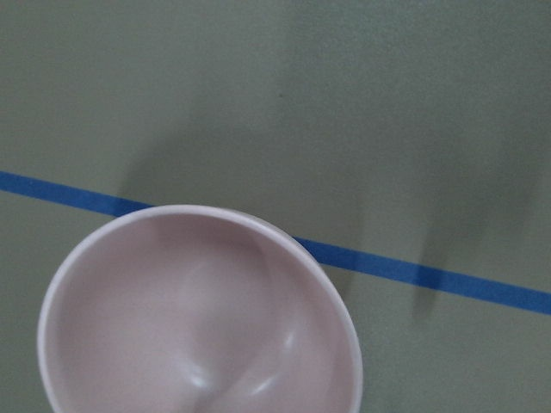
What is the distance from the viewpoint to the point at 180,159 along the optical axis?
193 millimetres

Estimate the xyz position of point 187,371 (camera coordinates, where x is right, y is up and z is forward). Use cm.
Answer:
(-4.4, -8.3, 19.7)

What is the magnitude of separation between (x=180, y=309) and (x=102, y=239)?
6.6cm

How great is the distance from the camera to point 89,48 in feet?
0.62

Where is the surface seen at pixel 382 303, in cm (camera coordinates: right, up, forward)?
(5.2, -4.7, 19.2)

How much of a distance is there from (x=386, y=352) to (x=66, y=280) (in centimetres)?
14.7

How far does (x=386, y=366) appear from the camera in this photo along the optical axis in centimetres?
19.7

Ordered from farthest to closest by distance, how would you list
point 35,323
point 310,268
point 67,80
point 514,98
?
point 35,323 → point 67,80 → point 514,98 → point 310,268

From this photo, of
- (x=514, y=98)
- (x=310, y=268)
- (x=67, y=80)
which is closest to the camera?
(x=310, y=268)

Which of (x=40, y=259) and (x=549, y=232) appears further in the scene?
(x=40, y=259)

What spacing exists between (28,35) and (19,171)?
0.222 ft

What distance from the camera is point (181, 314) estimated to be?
19.6 cm

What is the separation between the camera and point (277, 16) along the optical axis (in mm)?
177

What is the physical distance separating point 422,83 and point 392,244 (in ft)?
0.24

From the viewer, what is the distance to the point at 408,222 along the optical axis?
0.18 m

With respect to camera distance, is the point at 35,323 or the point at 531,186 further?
the point at 35,323

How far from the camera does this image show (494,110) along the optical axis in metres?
0.17

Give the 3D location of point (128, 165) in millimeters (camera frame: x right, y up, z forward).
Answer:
(-73, 20, 197)

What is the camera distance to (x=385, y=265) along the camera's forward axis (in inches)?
7.42

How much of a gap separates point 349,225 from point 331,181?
0.02 meters

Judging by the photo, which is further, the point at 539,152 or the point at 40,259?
the point at 40,259

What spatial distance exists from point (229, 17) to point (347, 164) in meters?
0.09

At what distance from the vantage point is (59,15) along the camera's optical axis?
189 mm
